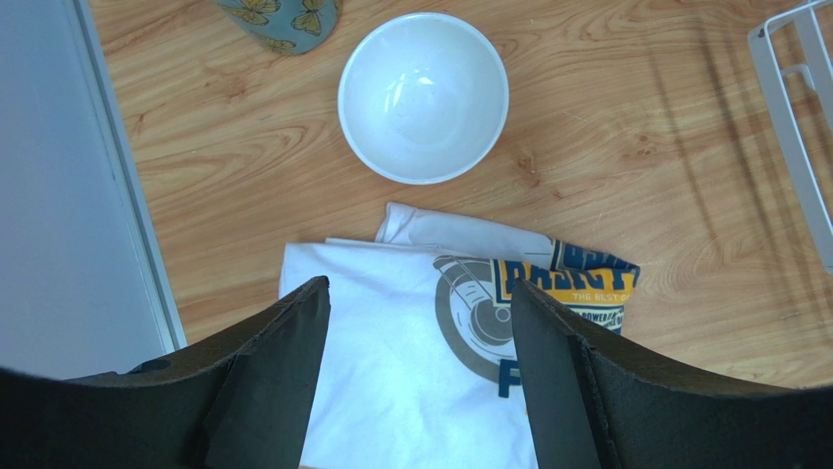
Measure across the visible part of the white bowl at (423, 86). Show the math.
True span ≈ 11.7 cm
Edge pixels: (338, 98), (508, 98)
Apparent span = 508 - 338 = 170 px
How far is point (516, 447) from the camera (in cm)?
30.4
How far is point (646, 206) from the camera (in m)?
0.327
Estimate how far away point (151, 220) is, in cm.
37.0
